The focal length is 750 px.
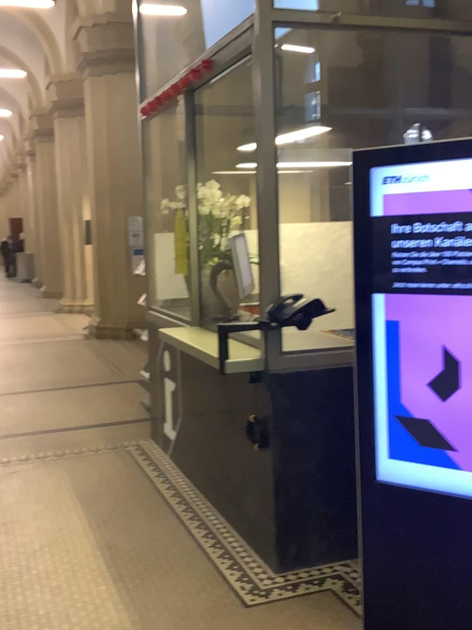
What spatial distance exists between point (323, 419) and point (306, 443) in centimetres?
14

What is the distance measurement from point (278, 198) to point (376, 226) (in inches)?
30.7

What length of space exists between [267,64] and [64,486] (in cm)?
277

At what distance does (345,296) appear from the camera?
11.4 feet

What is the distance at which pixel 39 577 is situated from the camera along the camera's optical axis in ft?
11.2

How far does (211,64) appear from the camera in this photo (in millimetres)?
3772

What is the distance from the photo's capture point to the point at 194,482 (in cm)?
457

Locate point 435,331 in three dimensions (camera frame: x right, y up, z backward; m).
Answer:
(0.67, -0.05, -2.53)

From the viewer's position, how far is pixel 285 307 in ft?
10.9

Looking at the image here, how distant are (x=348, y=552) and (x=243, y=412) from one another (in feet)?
2.67

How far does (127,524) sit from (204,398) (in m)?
0.81

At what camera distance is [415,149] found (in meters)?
2.49

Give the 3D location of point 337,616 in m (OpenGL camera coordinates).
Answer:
(0.40, -1.19, -3.03)

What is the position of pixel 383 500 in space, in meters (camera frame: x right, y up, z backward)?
(0.52, -0.65, -2.68)

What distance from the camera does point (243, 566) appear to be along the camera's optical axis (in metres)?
3.44

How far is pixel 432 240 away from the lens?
249 centimetres

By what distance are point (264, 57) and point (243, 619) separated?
92.2 inches

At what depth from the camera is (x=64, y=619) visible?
3040mm
